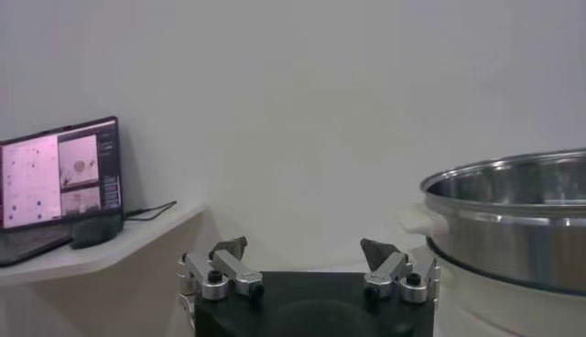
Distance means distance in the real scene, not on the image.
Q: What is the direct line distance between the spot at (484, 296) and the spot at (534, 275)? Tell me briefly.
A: That's roughly 5.8 centimetres.
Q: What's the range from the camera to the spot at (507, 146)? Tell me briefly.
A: 62.1 centimetres, roughly.
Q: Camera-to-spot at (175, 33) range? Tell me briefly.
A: Around 72.2 centimetres.
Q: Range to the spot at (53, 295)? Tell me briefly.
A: The depth is 84.2 centimetres.
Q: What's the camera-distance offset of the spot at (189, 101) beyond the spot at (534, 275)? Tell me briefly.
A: The spot at (189, 101) sits 48.2 centimetres further back.
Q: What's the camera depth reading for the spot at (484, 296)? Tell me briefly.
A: The camera is 29.5 centimetres from the spot at (484, 296).
